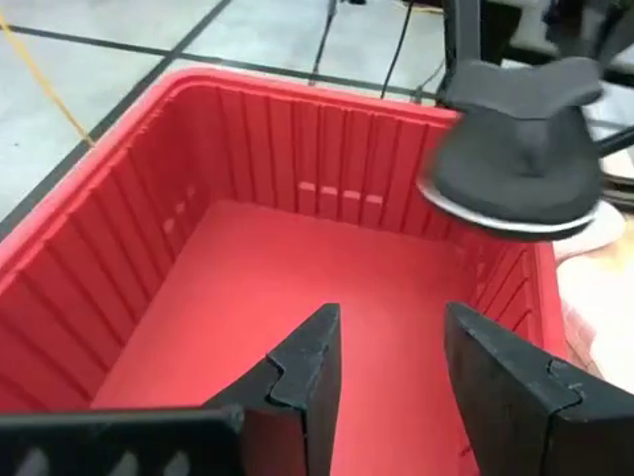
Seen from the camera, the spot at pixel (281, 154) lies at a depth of 22.6 inches.
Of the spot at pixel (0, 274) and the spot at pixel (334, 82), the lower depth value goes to the spot at pixel (0, 274).
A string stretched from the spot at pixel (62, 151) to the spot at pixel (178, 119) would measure 79.8 inches.
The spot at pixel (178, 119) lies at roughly 21.0 inches from the camera.
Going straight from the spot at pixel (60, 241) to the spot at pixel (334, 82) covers 99.3 inches.
